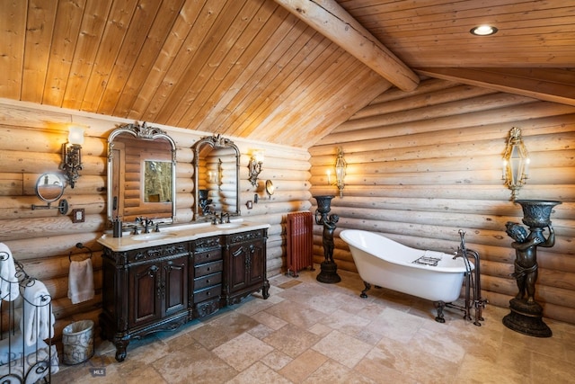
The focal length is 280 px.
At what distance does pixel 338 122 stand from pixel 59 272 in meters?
4.42

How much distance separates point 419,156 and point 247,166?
2660 millimetres

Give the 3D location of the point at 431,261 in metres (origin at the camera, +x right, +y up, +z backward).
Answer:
(1.94, -0.93, -3.77)

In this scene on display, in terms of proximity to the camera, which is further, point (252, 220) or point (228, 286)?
point (252, 220)

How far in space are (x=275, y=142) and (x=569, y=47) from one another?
3.65 m

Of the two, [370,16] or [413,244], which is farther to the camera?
[413,244]

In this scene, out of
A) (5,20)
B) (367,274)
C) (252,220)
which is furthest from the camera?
(252,220)

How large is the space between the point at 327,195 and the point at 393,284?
1893 mm

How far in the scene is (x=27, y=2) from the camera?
1.84 m

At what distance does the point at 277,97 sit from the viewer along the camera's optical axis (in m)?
3.76

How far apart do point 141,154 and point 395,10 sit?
303cm

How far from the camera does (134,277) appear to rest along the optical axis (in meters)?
2.67

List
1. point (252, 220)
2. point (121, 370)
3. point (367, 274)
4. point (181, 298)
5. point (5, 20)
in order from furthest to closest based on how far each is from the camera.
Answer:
point (252, 220) > point (367, 274) > point (181, 298) > point (121, 370) > point (5, 20)

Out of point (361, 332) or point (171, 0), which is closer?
point (171, 0)

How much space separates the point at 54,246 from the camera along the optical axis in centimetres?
269

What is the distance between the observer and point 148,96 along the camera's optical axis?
2.96 metres

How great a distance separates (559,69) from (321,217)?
3344 mm

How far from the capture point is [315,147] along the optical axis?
5.52m

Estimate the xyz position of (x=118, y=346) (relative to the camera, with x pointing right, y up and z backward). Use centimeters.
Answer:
(-155, -141, -256)

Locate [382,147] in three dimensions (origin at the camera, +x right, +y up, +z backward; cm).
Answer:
(157, 73, -465)

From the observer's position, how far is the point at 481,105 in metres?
3.67

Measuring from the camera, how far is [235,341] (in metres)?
2.89

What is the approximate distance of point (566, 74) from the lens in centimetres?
277
